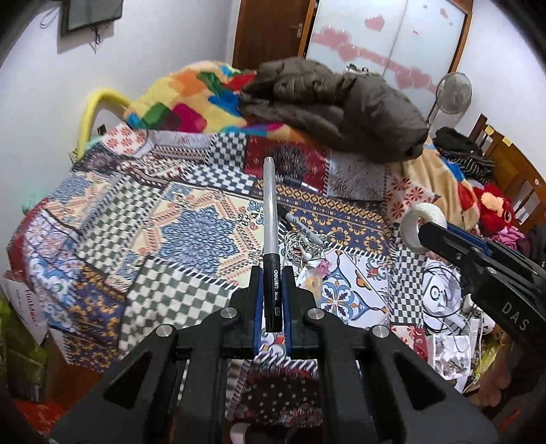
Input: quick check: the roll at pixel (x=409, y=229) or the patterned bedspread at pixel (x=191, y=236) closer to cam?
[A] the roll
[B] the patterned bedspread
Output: [A]
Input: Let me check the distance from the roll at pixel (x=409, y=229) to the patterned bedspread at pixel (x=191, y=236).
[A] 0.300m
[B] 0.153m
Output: [A]
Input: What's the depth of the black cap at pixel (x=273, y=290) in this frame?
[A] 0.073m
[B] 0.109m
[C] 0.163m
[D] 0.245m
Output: [B]
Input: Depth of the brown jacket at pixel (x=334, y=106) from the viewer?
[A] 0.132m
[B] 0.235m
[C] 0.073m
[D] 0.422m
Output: [D]
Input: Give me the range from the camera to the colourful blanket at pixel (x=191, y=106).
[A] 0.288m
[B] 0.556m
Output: [B]
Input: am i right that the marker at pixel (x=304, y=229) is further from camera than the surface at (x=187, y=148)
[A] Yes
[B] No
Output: [B]
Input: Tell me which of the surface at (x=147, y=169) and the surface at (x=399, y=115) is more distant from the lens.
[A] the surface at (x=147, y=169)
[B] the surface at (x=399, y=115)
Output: [A]
